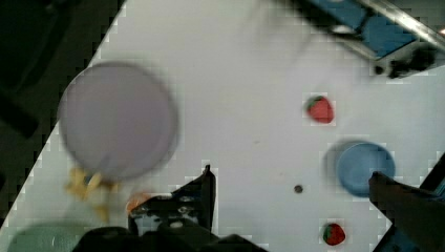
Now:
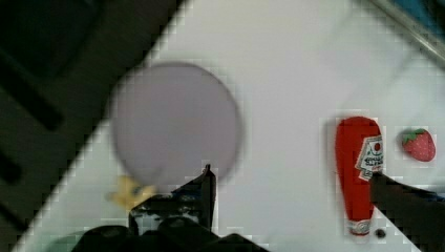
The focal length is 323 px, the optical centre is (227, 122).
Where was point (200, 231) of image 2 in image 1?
on the gripper
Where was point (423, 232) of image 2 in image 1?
on the gripper
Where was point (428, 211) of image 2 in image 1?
on the gripper
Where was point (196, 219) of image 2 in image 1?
on the gripper
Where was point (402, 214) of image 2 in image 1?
on the gripper
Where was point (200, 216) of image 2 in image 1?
on the gripper
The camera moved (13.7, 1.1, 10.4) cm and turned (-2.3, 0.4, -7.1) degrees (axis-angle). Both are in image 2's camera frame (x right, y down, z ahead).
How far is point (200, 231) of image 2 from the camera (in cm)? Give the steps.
Match in image 1: it moves with the camera, so can't triangulate
Depth by eye ≈ 9.7 cm
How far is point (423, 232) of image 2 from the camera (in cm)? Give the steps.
Match in image 1: it moves with the camera, so can't triangulate
Depth by eye ≈ 12.9 cm
